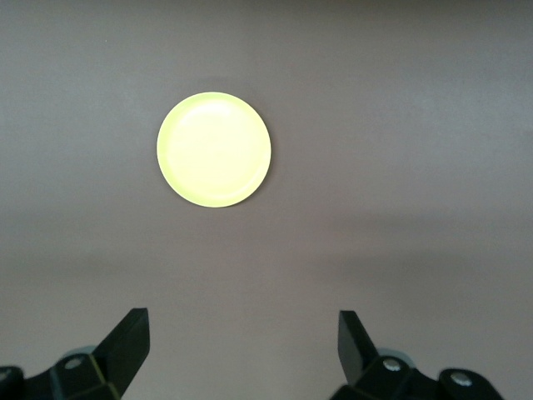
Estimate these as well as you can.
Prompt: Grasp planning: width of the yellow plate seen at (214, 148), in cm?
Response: 18.6

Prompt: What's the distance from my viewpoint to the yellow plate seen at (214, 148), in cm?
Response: 53.4

